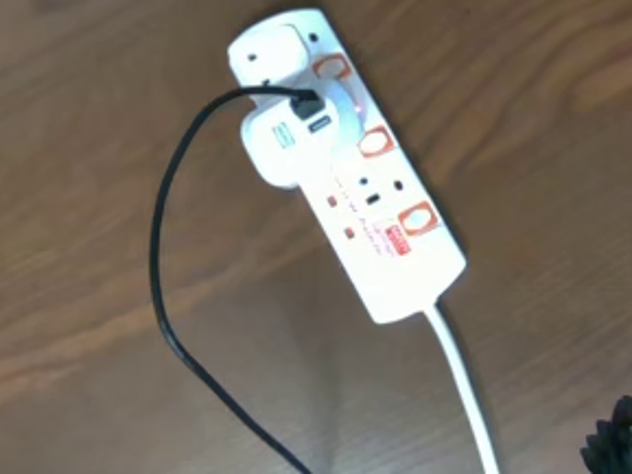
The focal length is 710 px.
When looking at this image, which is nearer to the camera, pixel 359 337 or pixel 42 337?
pixel 359 337

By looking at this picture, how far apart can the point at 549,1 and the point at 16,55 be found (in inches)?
14.63

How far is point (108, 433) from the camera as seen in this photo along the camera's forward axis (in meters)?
0.48

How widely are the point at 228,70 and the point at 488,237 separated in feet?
0.67

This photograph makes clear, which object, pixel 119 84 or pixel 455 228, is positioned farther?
pixel 119 84

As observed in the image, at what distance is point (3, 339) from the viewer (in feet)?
1.64

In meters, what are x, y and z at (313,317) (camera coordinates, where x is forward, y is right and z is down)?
(0.468, -0.003, 0.052)

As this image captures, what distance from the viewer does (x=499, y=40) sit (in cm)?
45.8

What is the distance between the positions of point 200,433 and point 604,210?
0.951 ft

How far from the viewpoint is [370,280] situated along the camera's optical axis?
17.23 inches

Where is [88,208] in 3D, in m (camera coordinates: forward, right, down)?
(0.494, -0.164, -0.020)

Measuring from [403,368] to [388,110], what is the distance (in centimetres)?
16.4

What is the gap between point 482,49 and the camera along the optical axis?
1.507 feet

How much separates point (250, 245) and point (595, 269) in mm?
211

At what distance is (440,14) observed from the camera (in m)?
0.46

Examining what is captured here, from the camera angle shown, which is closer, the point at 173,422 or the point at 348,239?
the point at 348,239

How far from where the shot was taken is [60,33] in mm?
503

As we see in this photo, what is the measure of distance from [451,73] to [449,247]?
0.369ft

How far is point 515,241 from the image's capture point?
0.45 m

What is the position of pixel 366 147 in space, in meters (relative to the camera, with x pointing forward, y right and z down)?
(0.443, 0.029, -0.055)

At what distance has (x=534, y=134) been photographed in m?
0.45
